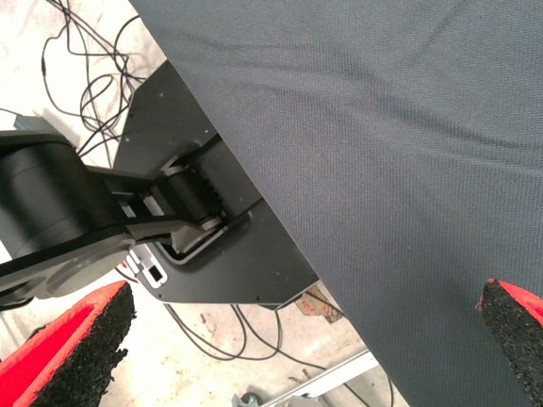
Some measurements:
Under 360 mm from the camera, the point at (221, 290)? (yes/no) no
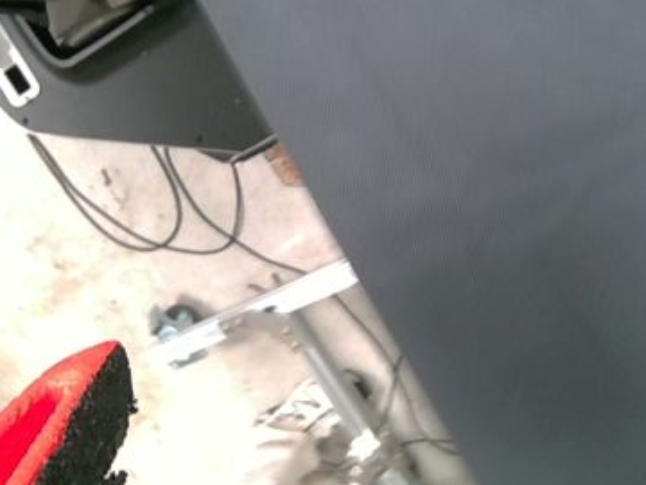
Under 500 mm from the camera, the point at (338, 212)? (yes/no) yes
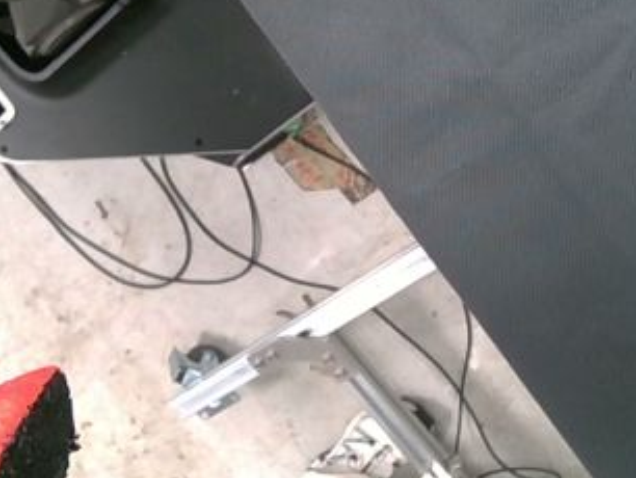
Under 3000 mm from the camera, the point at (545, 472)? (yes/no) yes
